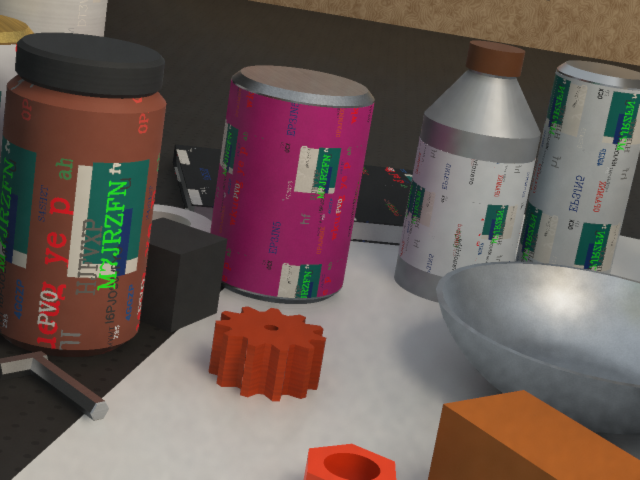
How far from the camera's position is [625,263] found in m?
0.828

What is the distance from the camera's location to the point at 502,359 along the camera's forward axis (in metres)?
0.539

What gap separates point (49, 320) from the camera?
1.786ft

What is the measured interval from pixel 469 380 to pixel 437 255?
4.25 inches

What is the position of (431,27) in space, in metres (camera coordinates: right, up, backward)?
(0.153, 0.292, -1.765)

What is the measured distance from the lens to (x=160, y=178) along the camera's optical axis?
0.849 meters

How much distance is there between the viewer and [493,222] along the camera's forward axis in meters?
0.685

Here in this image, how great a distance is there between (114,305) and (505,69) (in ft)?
0.828

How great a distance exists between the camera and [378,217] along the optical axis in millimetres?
791

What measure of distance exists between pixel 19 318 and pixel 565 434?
0.774 ft

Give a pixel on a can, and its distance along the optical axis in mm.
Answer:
[290,181], 635 mm

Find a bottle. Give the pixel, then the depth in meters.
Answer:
[469, 172], 0.675 meters

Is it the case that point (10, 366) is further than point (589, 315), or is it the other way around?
point (589, 315)

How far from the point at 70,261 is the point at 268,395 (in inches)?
3.97

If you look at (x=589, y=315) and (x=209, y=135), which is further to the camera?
(x=209, y=135)

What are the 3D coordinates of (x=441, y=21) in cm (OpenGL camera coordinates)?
(16.6, 29.9, -176.1)

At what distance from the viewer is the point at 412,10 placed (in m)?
1.760

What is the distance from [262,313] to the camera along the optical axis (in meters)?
0.575

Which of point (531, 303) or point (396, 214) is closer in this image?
point (531, 303)
